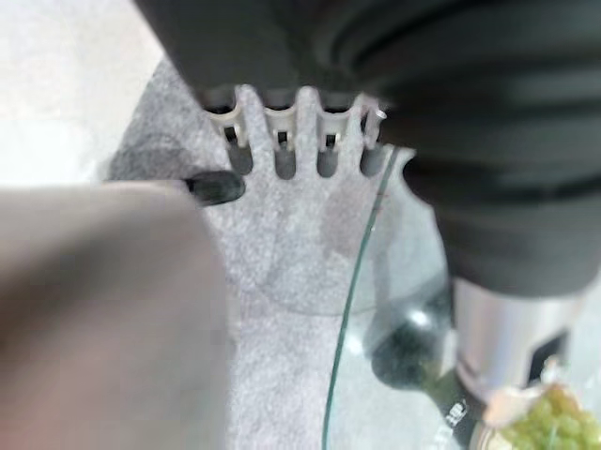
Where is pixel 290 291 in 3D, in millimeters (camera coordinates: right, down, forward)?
(-41, 122, 700)

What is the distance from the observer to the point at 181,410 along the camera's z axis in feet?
0.429

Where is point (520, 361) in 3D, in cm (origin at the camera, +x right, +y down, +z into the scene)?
(7.7, 4.4, 10.5)

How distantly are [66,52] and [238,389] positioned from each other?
0.765m

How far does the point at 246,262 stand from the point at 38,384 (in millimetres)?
570

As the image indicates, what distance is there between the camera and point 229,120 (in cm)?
11.1

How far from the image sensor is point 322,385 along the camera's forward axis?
2.510ft

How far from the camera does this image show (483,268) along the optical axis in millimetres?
64

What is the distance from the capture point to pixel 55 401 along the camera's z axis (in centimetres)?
9.2

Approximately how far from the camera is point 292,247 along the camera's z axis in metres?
0.686

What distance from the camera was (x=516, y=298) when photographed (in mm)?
76

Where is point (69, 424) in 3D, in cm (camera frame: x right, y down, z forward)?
(-7.7, 6.0, 9.2)

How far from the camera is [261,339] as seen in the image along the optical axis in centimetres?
69.5

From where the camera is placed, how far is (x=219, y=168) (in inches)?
23.98

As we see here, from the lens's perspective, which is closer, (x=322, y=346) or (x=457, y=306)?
(x=457, y=306)

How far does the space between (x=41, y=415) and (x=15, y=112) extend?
26.11 inches

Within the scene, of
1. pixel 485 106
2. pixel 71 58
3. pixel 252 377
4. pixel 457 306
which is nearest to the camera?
pixel 485 106

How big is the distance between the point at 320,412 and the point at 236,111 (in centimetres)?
83.9

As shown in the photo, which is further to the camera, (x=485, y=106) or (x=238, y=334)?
(x=238, y=334)

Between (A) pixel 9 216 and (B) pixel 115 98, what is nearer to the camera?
(A) pixel 9 216

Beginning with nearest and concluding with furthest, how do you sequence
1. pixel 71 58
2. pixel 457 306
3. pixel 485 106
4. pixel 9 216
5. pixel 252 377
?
pixel 485 106 → pixel 457 306 → pixel 9 216 → pixel 71 58 → pixel 252 377

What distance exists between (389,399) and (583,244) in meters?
0.347

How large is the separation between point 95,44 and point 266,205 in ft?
1.373
